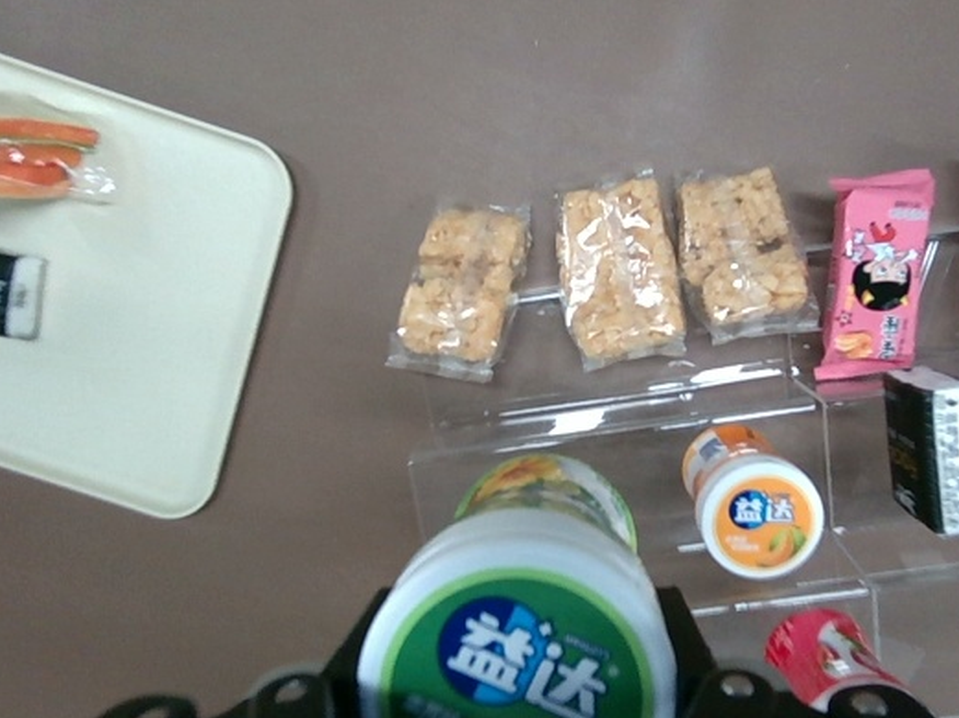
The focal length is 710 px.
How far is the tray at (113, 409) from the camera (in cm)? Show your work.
Physical span ≈ 26.9 cm
Edge pixels: (44, 479), (144, 104)
Span in the image = √((144 − 44)² + (479 − 104)²) = 388 px
Depth = focal length × physical span / span in the image = 710 × 26.9 / 388 = 49.2 cm
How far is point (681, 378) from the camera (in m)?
0.47
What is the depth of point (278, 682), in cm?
10.7
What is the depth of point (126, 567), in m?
0.50
